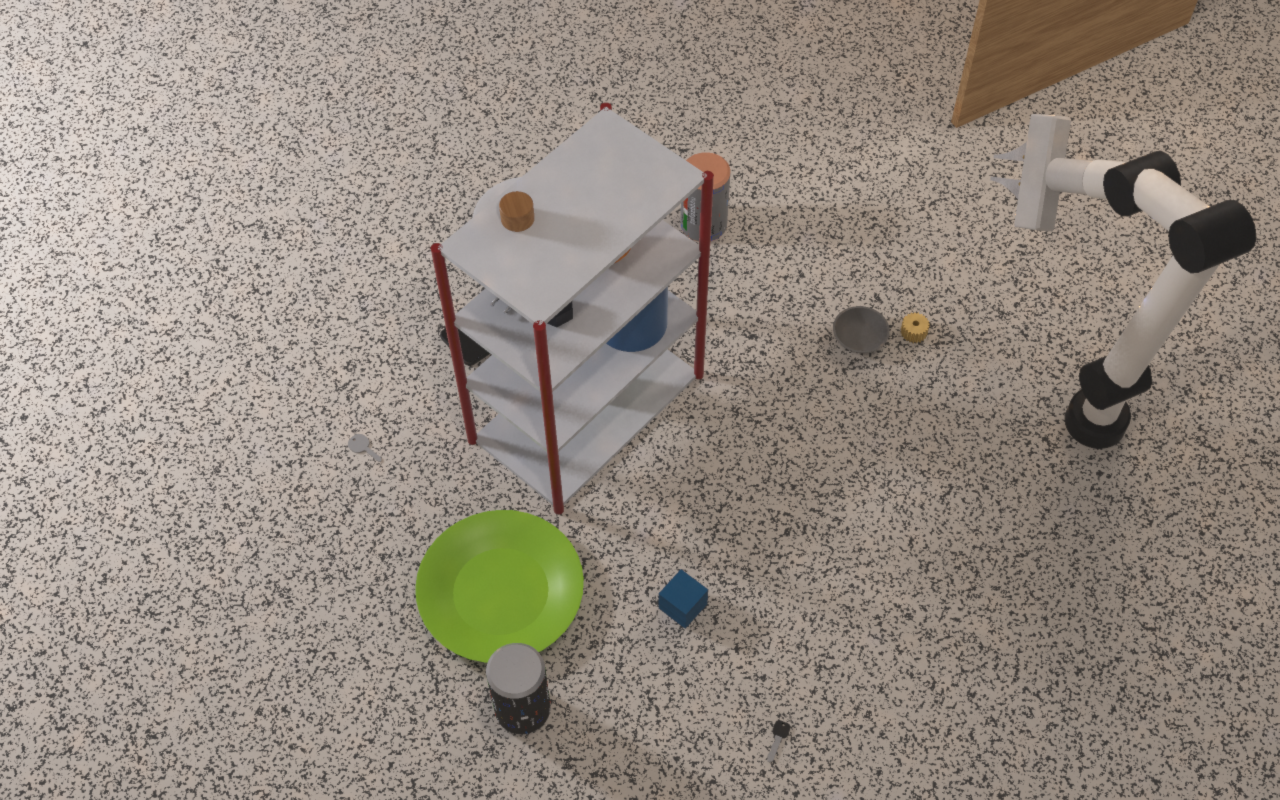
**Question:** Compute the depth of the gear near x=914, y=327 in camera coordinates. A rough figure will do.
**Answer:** 2.1 meters

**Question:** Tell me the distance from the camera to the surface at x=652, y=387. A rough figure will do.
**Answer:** 2.1 meters

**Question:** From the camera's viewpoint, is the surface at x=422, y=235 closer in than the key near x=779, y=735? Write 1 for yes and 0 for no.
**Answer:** 0

